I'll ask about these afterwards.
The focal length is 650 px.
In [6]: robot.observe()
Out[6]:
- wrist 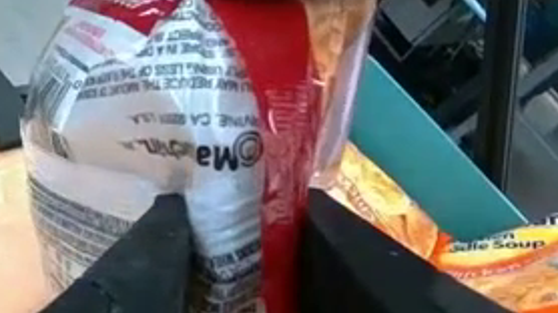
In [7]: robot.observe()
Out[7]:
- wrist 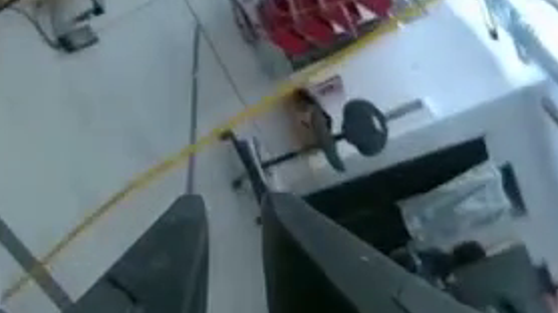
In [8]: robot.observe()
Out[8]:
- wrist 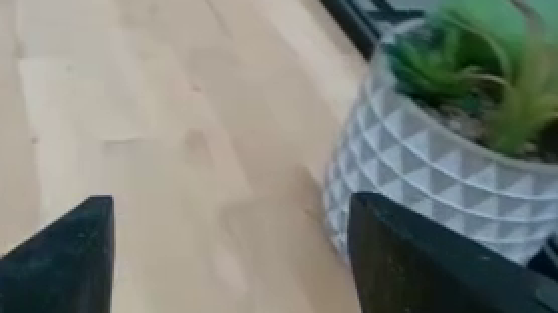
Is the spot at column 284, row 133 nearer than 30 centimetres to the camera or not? No.
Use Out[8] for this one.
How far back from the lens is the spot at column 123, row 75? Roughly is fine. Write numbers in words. Forty-nine centimetres.
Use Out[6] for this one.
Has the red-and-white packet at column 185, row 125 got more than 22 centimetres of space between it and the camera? No.
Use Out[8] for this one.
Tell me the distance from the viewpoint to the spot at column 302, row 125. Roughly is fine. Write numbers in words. Fifty-one centimetres.
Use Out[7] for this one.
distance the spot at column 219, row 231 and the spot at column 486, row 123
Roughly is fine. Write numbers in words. Two hundred fifty-five centimetres.
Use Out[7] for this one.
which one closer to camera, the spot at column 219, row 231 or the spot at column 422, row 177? The spot at column 219, row 231.
